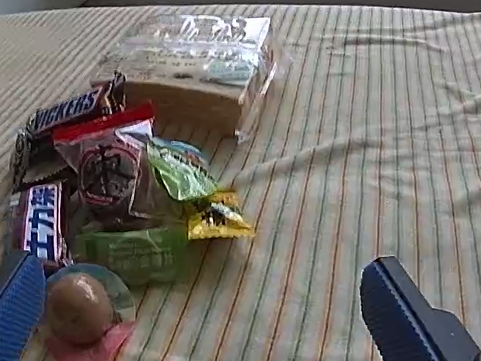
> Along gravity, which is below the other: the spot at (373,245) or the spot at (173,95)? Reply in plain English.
It's the spot at (373,245).
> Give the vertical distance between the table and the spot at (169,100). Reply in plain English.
Its height is 1.7 cm.
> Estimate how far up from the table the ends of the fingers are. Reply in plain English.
The drop is 5.5 cm.
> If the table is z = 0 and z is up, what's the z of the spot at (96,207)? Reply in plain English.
It's 2.0 cm up.
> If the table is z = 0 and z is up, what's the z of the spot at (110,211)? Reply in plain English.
Its height is 1.7 cm.
